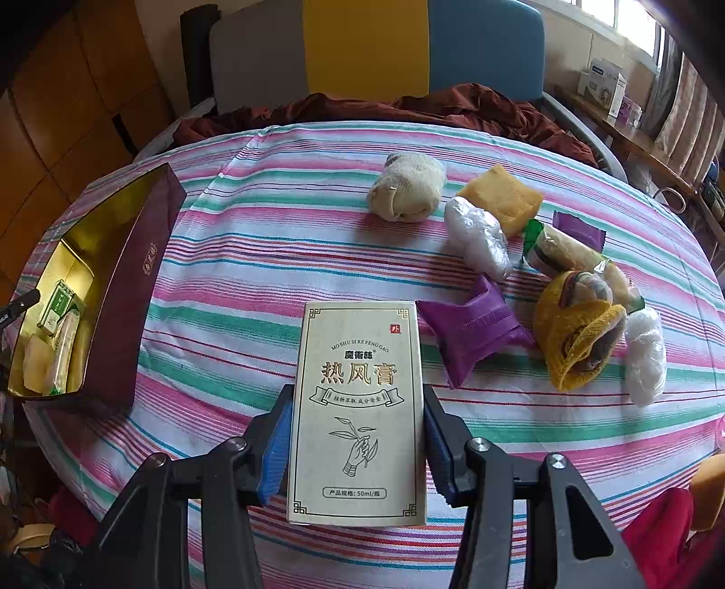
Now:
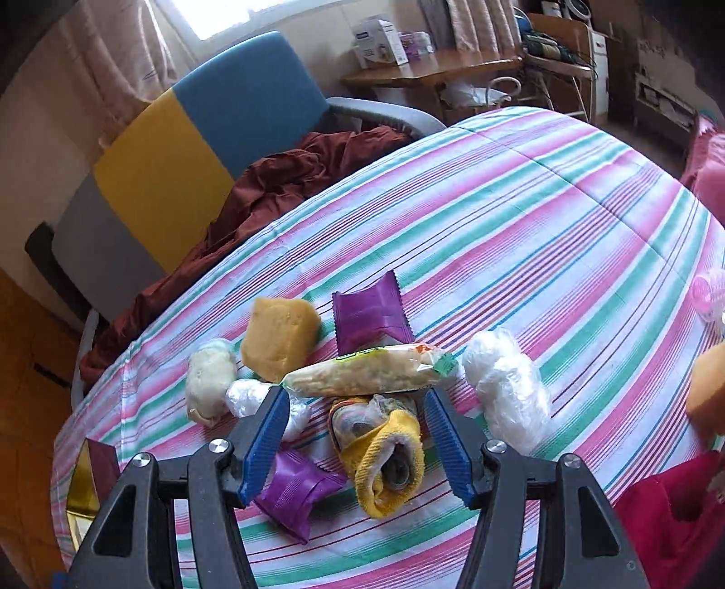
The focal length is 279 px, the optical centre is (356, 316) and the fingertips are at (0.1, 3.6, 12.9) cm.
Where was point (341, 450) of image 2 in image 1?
[569, 305]
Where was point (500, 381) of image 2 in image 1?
[655, 341]
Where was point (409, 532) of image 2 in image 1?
[551, 425]
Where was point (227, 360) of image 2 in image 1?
[443, 182]
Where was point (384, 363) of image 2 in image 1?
[608, 272]
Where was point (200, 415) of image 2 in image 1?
[392, 202]
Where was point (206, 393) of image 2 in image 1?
[422, 186]
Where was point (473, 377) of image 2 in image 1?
[635, 332]
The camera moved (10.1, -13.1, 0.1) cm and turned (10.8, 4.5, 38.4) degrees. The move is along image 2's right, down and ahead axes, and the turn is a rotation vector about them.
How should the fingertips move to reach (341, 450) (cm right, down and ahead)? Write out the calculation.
In image 1: (569, 305)
Lens distortion: too large to triangulate
Depth ≈ 14.2 cm
Right of the camera ≈ -0.8 cm
Down from the camera ≈ 7.4 cm
Offset = (right, down, depth) - fingertips = (-0.8, 7.4, 14.2) - (0.1, 3.6, 12.9) = (-0.9, 3.8, 1.3) cm
Would the fingertips close on that exact spot? no
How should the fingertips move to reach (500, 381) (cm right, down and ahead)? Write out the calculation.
In image 1: (655, 341)
Lens distortion: too large to triangulate
Depth ≈ 13.5 cm
Right of the camera ≈ 7.9 cm
Down from the camera ≈ 3.5 cm
Offset = (right, down, depth) - fingertips = (7.9, 3.5, 13.5) - (0.1, 3.6, 12.9) = (7.8, -0.1, 0.6) cm
Would the fingertips close on that exact spot? no
